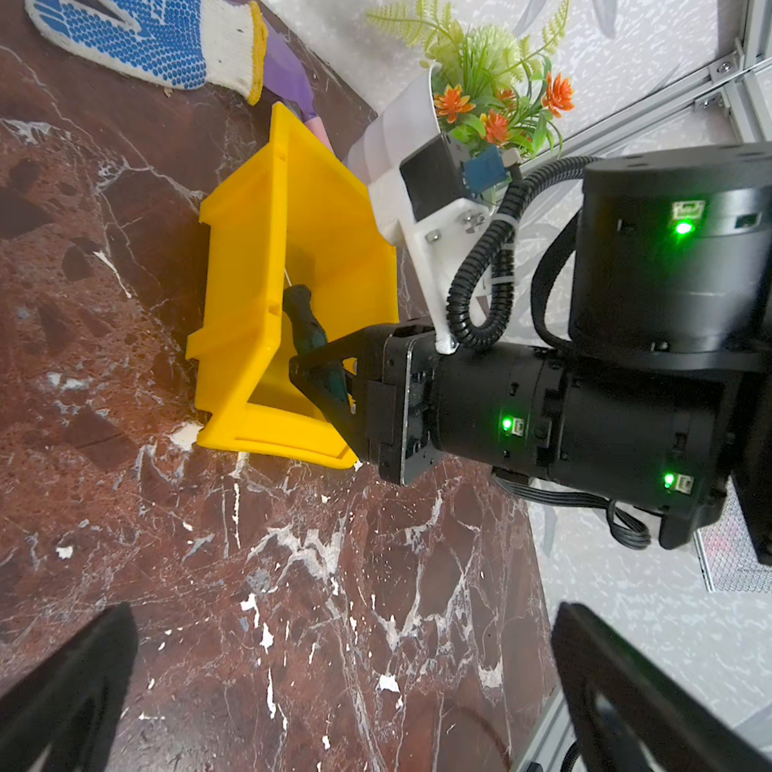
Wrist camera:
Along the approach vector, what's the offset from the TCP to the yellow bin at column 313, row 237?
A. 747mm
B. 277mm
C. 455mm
B
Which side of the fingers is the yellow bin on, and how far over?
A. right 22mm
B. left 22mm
B
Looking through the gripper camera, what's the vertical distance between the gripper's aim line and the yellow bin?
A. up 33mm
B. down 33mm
A
